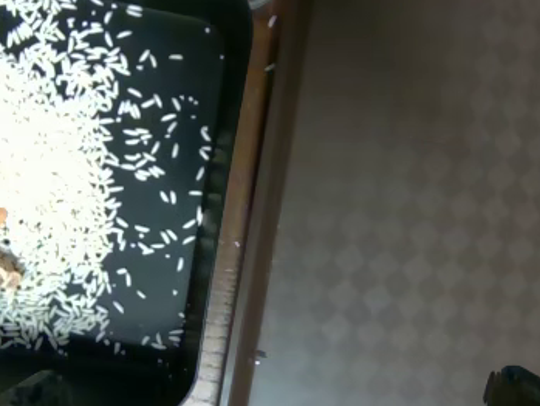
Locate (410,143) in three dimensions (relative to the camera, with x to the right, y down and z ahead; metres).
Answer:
(0.070, -0.029, 0.249)

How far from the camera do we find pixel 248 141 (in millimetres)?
240

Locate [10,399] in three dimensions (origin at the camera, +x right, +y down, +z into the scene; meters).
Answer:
(-0.042, 0.031, 0.079)

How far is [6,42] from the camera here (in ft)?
0.749

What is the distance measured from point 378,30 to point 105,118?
0.136 m

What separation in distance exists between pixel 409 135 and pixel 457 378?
0.419ft

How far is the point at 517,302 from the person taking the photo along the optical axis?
25.7 cm

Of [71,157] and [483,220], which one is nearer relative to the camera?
[71,157]

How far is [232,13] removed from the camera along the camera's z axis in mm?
216

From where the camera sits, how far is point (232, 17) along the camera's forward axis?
220 millimetres

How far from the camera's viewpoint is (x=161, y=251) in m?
0.239

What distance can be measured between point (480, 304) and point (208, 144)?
160mm

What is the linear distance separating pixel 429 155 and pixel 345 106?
0.049 metres

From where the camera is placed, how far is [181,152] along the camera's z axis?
0.781 feet

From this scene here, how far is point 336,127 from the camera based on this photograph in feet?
0.803

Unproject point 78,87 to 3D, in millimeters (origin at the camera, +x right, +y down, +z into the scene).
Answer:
(-88, -53, 232)

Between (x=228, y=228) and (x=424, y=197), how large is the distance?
0.099 meters

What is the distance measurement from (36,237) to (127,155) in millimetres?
57

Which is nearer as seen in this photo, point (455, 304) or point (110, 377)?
point (110, 377)

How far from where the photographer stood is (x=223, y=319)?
24.1 cm

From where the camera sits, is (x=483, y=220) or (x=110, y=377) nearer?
(x=110, y=377)
